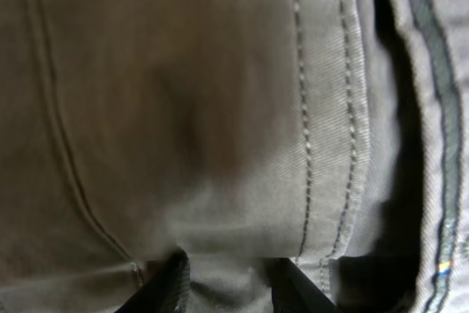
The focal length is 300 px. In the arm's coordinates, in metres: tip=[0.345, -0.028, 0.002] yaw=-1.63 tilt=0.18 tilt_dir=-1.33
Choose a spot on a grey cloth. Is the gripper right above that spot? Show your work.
Grey cloth: pixel (243, 131)
Going straight down, the gripper lands at: (229, 267)
Error right in the image ≈ 0.002 m
Error up in the image ≈ 0.047 m
Image right, in the arm's axes = (cos(yaw), sin(yaw)) = (cos(-1.63), sin(-1.63)) = (-0.059, -0.998)
Image up, in the arm's axes = (-sin(yaw), cos(yaw)) = (0.998, -0.059)
Move = error right * image right + error up * image up = 0.002 * (-0.059, -0.998) + 0.047 * (0.998, -0.059) = (0.047, -0.005) m
New position = tip + move = (0.345, -0.028) + (0.047, -0.005) = (0.392, -0.033) m
Distance to move = sqrt(0.047^2 + (-0.005)^2) = 0.047 m
Lined up (within 0.02 m)? 0.047 >= 0.02, so no
